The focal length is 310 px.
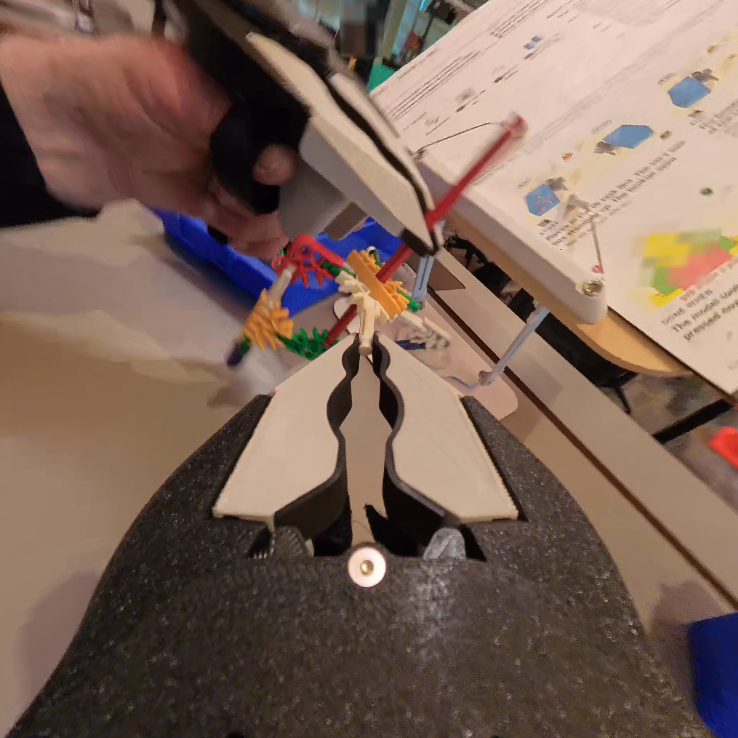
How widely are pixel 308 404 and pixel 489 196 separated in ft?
0.86

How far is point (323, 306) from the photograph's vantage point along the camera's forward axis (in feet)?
1.24

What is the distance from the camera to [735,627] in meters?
0.23

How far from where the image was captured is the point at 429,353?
0.38m

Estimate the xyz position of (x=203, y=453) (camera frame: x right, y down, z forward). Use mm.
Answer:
(-41, 21, 76)

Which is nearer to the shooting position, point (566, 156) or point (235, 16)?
point (235, 16)

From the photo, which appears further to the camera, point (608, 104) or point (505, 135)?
point (608, 104)

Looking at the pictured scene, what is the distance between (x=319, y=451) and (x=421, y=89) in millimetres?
418

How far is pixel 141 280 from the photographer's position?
300 mm

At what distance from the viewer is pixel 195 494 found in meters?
0.07

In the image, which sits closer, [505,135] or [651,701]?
[651,701]

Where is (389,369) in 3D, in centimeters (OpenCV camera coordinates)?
(0.7, 0.0, 10.8)

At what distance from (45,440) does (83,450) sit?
21 mm

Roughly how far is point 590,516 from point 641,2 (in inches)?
18.95

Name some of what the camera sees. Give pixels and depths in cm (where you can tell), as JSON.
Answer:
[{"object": "tilted instruction board", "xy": [591, 308], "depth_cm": 20.1}, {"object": "red rod", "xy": [475, 175], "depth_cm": 11.5}, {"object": "yellow connector", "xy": [375, 283], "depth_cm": 15.1}, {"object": "toy model", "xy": [351, 295]}, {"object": "counter", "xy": [80, 399], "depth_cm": 21.1}]

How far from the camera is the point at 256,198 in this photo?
0.15m

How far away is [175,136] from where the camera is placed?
146 mm

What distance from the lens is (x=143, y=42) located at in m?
0.13
